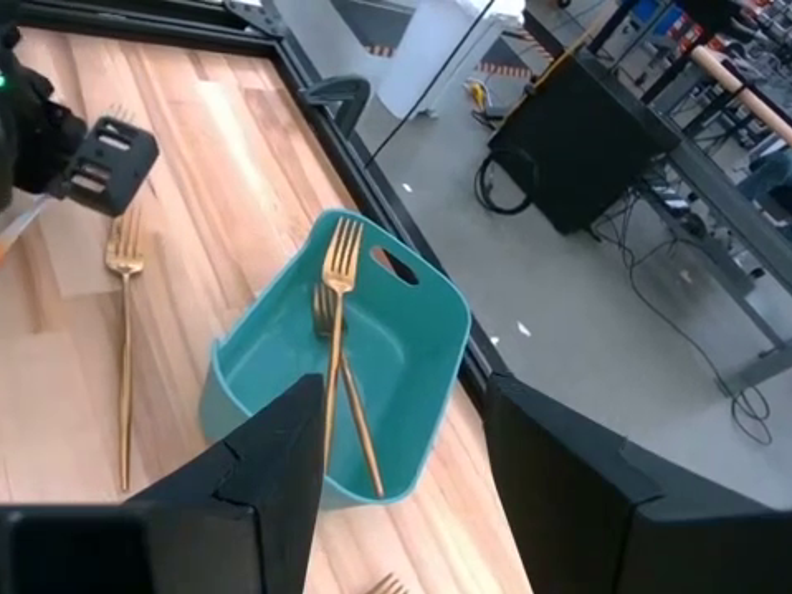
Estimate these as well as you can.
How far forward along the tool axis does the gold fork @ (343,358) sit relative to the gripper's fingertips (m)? Around 0.260 m.
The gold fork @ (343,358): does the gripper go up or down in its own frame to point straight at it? Down.
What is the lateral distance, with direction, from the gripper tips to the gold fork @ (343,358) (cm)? 2.3 cm to the left.
